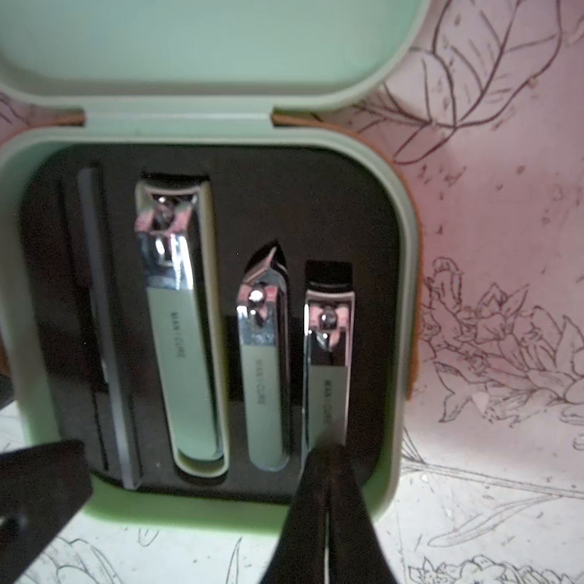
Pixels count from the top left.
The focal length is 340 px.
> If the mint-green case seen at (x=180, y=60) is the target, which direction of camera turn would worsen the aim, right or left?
right
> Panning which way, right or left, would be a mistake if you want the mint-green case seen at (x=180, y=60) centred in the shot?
right
